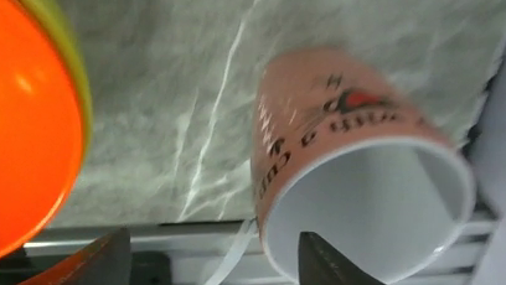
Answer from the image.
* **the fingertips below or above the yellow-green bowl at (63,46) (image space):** below
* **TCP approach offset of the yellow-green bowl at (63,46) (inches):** 1.3
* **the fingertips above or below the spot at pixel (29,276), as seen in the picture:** above
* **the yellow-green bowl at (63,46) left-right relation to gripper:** left
